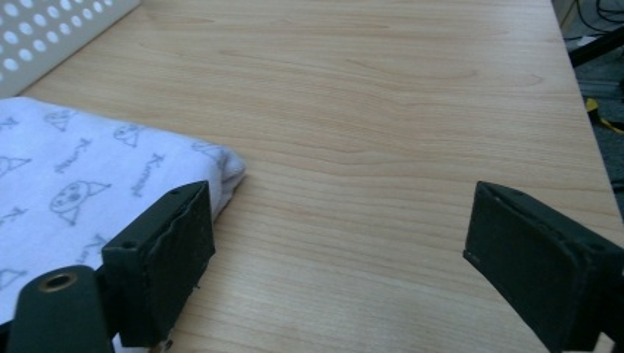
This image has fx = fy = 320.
From where the camera stands, is the cloth near [81, 183] or the spot at [59, 261] closer?
Answer: spot at [59, 261]
What's the depth to the spot at [417, 47] (m)? Number only.
Answer: 0.260
Can you tell how far the spot at [562, 268] is from the camera (m)? Number only.
Answer: 0.064
How far from the camera would you say the spot at [559, 111] is (m)? Number only.
Answer: 0.201
Which one is closer to the lens, the spot at [161, 150] or the spot at [437, 105], in this image?
Answer: spot at [161, 150]
Let me know the depth of the spot at [552, 321]. Give it in m. Number only.
Answer: 0.067
